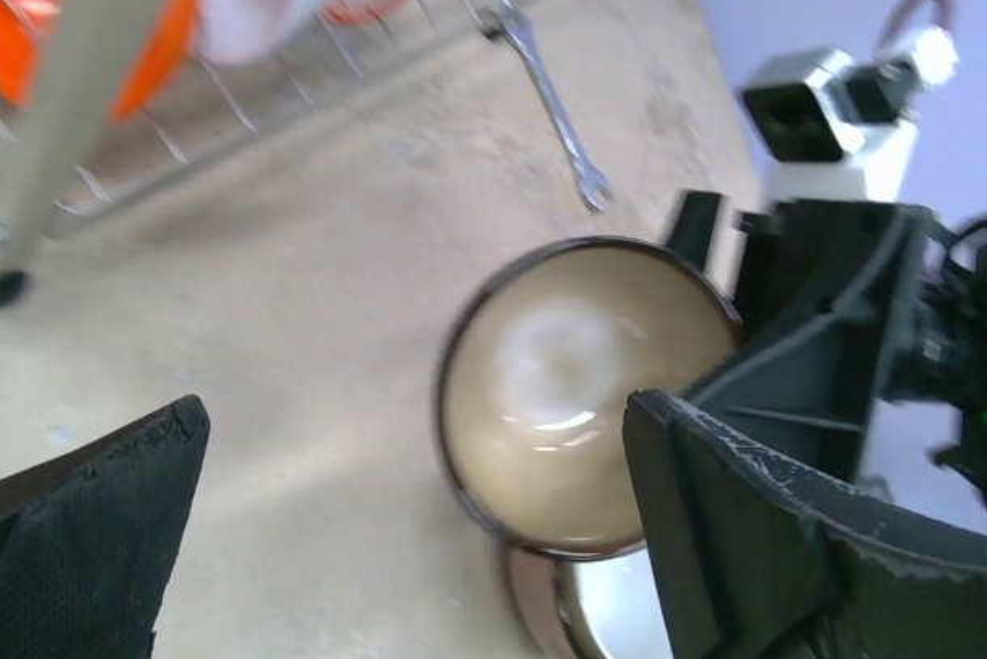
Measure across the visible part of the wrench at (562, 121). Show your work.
True size ≈ 17.0 cm
Endpoints: (498, 11), (608, 199)
Apparent size = √((608 - 498)² + (199 - 11)²) = 218 px
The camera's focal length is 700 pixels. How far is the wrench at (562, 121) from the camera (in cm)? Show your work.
Distance from the camera = focal length × true size / apparent size = 700 × 17.0 / 218 = 54.6 cm
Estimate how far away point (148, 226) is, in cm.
32.4
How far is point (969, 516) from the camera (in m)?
0.67
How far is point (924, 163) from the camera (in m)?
0.66
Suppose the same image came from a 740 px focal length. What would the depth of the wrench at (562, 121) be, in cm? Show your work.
Distance from the camera = focal length × true size / apparent size = 740 × 17.0 / 218 = 57.7 cm
